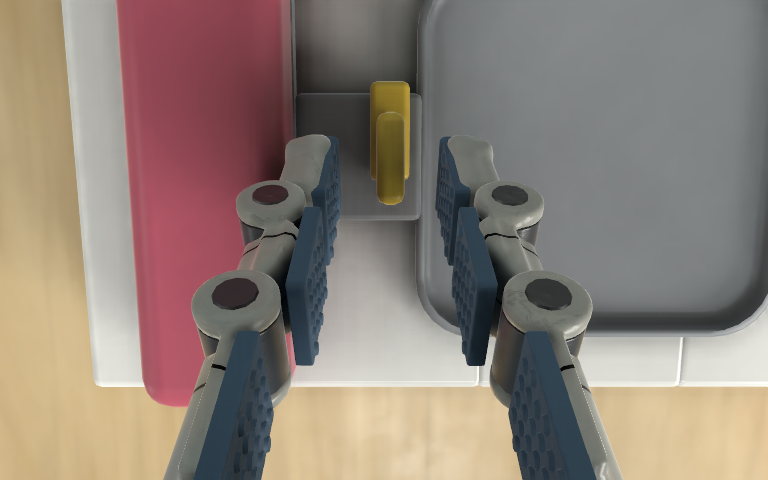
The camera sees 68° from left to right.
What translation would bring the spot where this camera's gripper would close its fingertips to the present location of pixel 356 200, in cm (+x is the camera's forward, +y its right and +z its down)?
(4.1, -1.0, -0.5)

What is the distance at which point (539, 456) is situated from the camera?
0.083 metres

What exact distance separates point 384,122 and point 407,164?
2.1 cm

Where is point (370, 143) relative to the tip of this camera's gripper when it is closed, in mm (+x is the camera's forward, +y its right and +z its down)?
(34, -5, -22)

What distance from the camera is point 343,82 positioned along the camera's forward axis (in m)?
0.190

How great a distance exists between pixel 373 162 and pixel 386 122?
0.066ft

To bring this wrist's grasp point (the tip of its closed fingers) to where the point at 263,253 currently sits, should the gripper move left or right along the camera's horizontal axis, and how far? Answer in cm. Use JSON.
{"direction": "left", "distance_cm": 2.5}

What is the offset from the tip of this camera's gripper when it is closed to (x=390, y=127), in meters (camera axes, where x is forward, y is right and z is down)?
(0.016, 0.001, -0.023)

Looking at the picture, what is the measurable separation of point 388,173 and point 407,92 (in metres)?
0.029

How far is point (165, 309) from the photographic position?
15.9cm

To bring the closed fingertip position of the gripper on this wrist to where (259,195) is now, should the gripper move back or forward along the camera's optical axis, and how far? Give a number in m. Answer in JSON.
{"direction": "back", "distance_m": 0.019}

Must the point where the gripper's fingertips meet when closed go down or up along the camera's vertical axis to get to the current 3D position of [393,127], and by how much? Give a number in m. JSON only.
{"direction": "up", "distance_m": 0.023}

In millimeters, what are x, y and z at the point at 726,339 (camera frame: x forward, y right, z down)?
(205, 124, 36)

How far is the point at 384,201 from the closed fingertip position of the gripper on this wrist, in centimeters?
2.0

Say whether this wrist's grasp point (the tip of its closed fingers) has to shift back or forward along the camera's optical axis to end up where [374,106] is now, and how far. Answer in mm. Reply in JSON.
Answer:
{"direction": "forward", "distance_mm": 31}

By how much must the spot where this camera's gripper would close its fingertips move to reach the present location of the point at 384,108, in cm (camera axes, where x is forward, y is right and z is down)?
(3.0, -0.1, -3.2)

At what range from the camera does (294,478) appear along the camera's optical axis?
0.948 feet

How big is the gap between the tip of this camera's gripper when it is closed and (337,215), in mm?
16

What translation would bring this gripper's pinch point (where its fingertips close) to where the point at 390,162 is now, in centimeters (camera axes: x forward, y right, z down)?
(1.7, 0.1, -1.4)

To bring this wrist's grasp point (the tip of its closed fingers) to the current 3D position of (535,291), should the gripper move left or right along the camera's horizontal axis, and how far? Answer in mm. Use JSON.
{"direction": "right", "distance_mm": 25}
